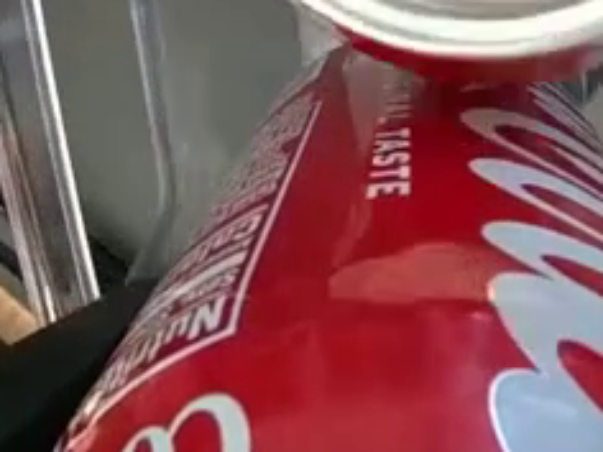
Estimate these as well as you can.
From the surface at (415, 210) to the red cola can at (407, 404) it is 0.9 inches.
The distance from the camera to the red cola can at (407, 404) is 2.1 inches.
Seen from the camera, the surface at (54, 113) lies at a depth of 9.0 inches.
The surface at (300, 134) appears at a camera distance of 4.0 inches.
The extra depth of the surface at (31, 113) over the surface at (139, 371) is 6.4 inches.
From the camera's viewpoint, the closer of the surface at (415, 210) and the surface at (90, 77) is the surface at (415, 210).
